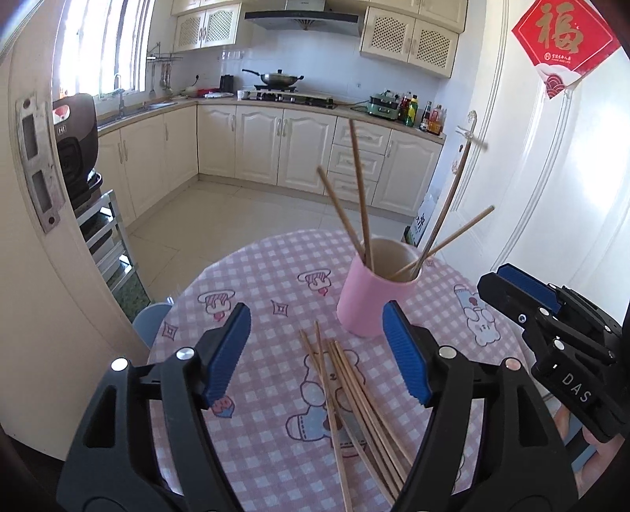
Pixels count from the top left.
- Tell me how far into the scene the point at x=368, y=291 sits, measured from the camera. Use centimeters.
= 24.8
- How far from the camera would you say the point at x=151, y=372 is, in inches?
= 2.4
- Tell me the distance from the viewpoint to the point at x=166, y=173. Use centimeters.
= 156.8
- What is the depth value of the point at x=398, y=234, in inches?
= 70.0
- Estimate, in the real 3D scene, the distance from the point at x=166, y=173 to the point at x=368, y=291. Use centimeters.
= 189.2
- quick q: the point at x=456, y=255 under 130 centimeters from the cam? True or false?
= True
